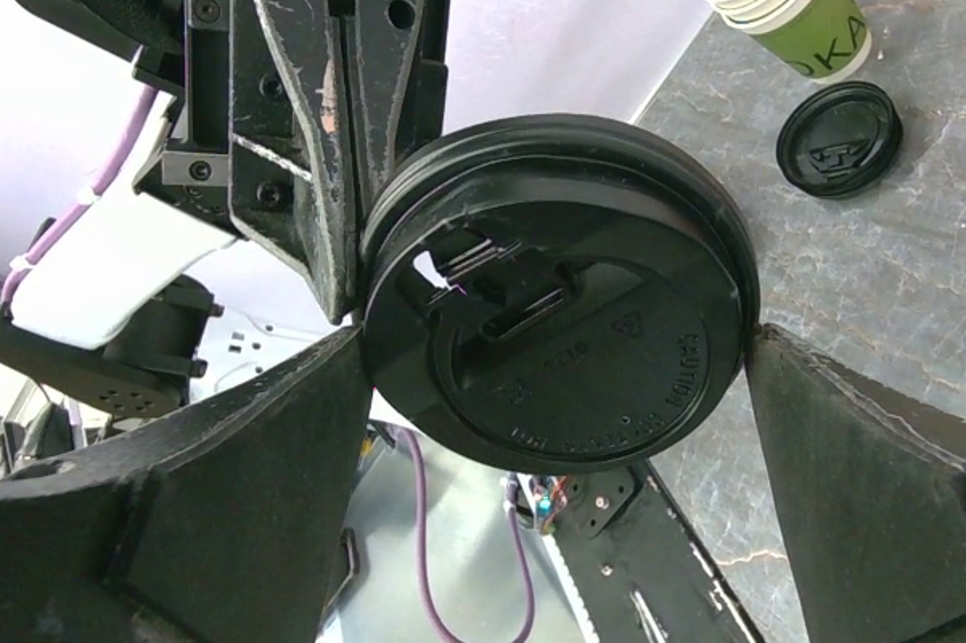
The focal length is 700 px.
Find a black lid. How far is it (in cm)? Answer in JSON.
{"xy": [841, 132], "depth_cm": 53.3}
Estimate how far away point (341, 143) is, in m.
0.154
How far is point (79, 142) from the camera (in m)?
0.657
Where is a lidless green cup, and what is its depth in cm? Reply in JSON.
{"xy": [812, 31], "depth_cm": 53.5}
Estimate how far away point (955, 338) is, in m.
0.437
